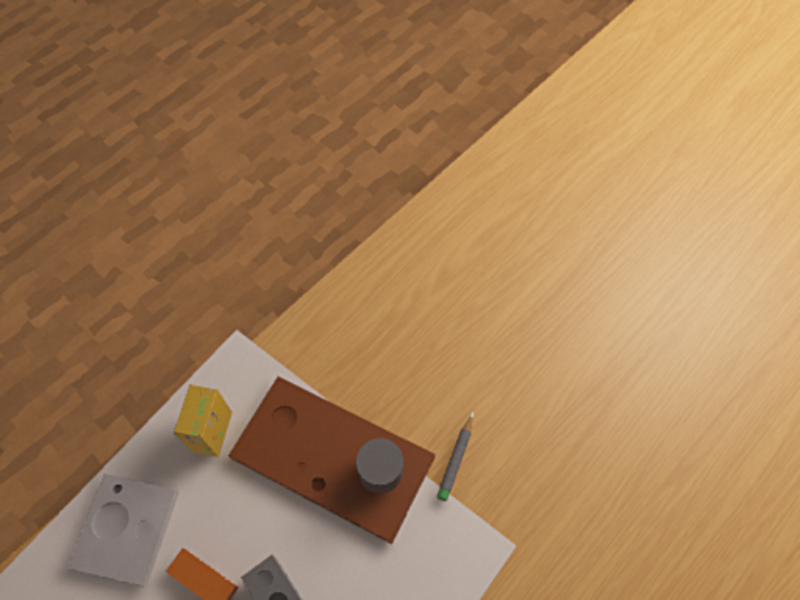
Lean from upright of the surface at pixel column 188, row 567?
approximately 90 degrees
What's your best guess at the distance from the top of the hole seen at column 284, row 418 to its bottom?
approximately 0.5 centimeters
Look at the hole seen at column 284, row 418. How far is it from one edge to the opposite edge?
approximately 3.1 centimeters
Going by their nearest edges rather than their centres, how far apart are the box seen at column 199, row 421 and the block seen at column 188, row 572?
approximately 10.5 centimeters
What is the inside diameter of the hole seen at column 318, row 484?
approximately 1.6 centimeters
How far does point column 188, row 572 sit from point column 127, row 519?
approximately 9.8 centimeters
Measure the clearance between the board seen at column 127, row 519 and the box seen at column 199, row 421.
approximately 4.7 centimeters
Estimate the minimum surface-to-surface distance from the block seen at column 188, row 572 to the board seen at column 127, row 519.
approximately 1.9 centimeters
